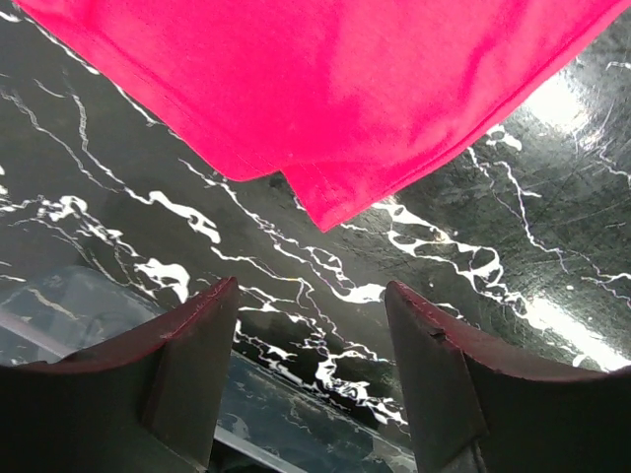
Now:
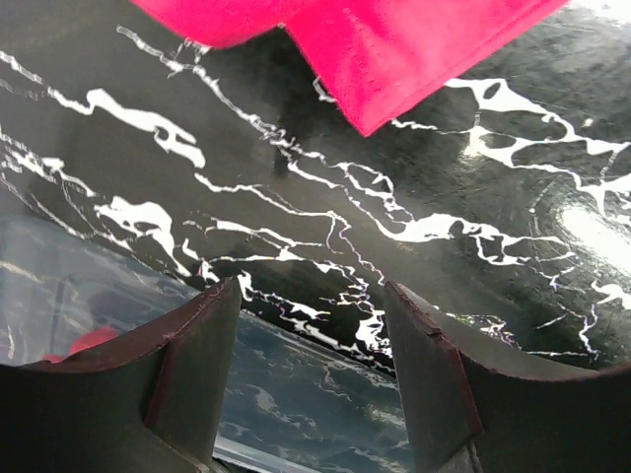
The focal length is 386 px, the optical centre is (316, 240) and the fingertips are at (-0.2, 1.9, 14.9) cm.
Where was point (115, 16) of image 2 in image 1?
[179, 152]
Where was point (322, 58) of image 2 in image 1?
[299, 187]
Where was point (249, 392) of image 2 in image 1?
[228, 421]
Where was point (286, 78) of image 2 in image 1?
[277, 195]
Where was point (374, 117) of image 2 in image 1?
[329, 222]
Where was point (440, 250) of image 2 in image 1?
[374, 309]
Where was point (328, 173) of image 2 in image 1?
[300, 253]
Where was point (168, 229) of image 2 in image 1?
[185, 283]
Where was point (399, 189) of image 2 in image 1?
[346, 266]
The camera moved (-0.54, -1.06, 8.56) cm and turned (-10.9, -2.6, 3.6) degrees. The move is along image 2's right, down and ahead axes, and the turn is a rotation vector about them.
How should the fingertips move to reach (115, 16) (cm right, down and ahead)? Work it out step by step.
Same point in image 1: (179, 152)
Lens distortion: small
With the camera's turn undone = (179, 152) rotated by (10.9, 2.6, -3.6) degrees = (183, 81)
Disparity in x = 183 - 115 = 68 px
Pixels from centre = 183 - 316 = -133 px
Depth = (focal length * move right - pixels from centre * move ahead) / disparity = (386 * (-0.54) - (-133) * 8.56) / 68 = (-208.44 - (-1138.48)) / 68 = 930.04 / 68 = 13.7 cm
Right of the camera: about -7.3 cm
Down from the camera: about -8.1 cm
From the fingertips = (right, down, depth) - fingertips = (-7.3, -8.1, 13.7) - (-0.2, 1.9, 14.9) = (-7.1, -10.0, -1.2) cm
If I closed now, would that point be between the fingertips? no
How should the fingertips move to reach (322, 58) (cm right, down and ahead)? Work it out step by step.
Same point in image 1: (299, 187)
Lens distortion: small
With the camera's turn undone = (299, 187) rotated by (10.9, 2.6, -3.6) degrees = (310, 110)
Disparity in y = 110 - 58 = 52 px
Pixels from centre = 110 - 240 = -130 px
Depth = (focal length * move down - pixels from centre * move ahead) / disparity = (386 * (-1.06) - (-130) * 8.56) / 52 = (-409.16 - (-1112.8)) / 52 = 703.64 / 52 = 13.5 cm
Right of the camera = (x - centre x) * depth / focal length = (322 - 316) * 13.5 / 386 = 0.2 cm
Down from the camera = (y - centre y) * depth / focal length = (58 - 240) * 13.5 / 386 = -6.4 cm
From the fingertips = (right, down, depth) - fingertips = (0.2, -6.4, 13.5) - (-0.2, 1.9, 14.9) = (0.4, -8.3, -1.4) cm
If I closed now, would that point be between the fingertips? no
